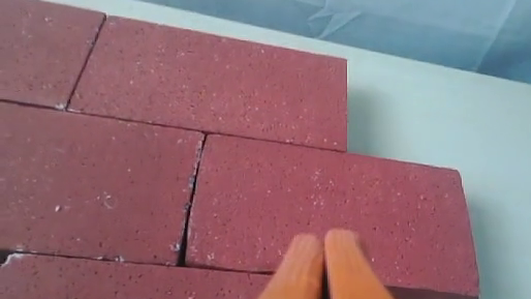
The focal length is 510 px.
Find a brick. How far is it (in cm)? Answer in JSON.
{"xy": [152, 73], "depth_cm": 45.6}
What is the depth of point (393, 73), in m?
0.598
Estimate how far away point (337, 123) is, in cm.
47.3
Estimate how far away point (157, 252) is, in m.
0.368
